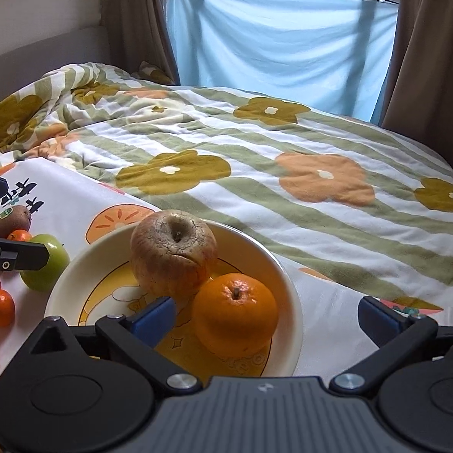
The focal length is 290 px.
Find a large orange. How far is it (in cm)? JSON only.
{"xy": [233, 309], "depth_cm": 17.4}
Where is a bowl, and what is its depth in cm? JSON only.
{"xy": [98, 285], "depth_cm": 22.3}
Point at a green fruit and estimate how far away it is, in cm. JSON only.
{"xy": [42, 279], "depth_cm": 19.6}
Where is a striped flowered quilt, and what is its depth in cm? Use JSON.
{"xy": [359, 203], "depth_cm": 67.5}
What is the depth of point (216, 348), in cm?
17.8
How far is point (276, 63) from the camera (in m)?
1.311
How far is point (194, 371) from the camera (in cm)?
18.4
